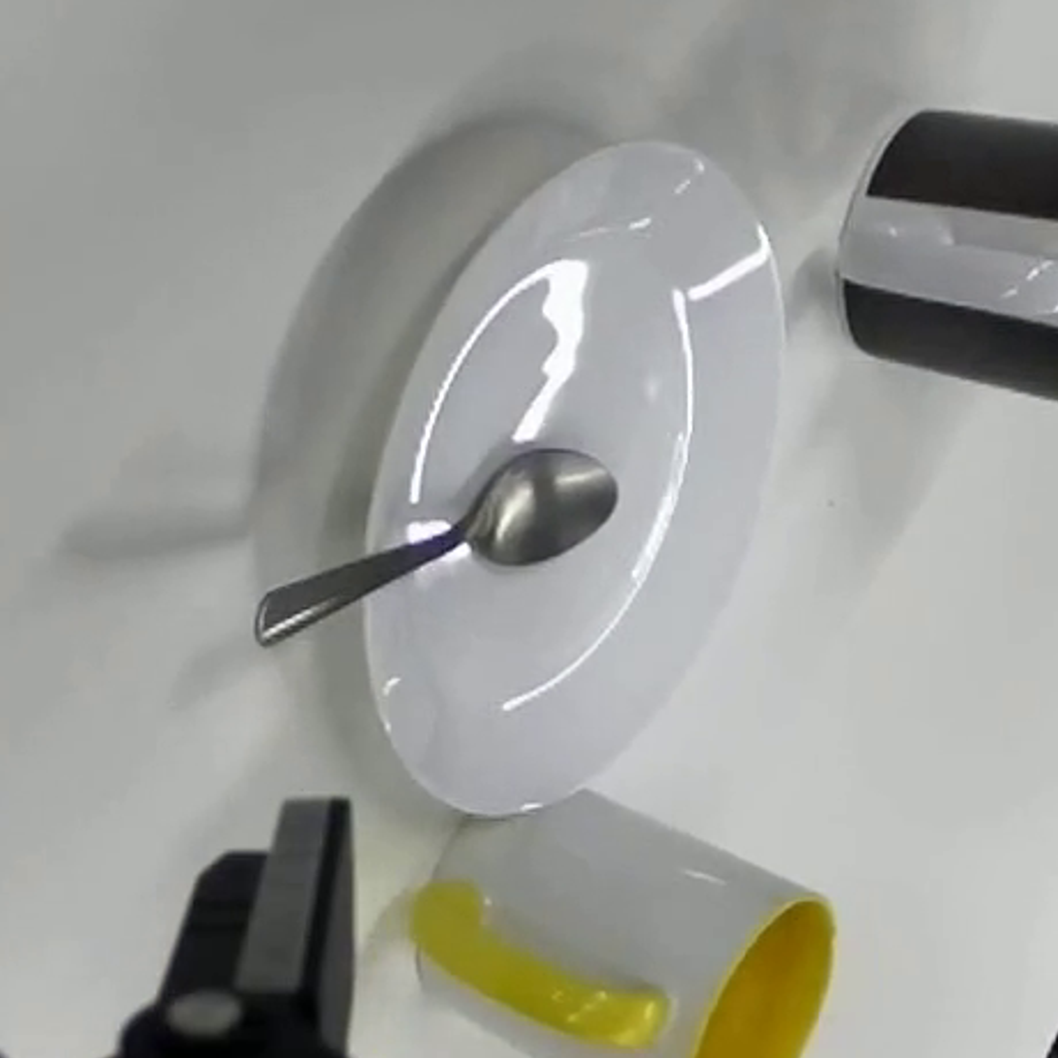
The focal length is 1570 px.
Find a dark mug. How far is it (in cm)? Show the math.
Location: (1038, 265)
Edge pixels: (1007, 390), (1057, 126)
Size in pixels = sqrt((1057 - 1007)**2 + (390 - 126)**2) = 269 px
True size ~ 8.3 cm
Depth = focal length * true size / size in pixels = 1570 * 8.3 / 269 = 48.4 cm
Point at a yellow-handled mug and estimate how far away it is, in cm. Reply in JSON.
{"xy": [635, 960], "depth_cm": 42.4}
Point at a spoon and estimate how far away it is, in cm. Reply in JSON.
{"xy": [530, 516], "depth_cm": 42.1}
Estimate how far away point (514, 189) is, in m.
0.390
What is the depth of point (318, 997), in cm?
12.1
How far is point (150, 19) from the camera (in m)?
0.294
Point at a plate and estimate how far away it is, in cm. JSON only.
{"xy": [615, 603], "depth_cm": 48.5}
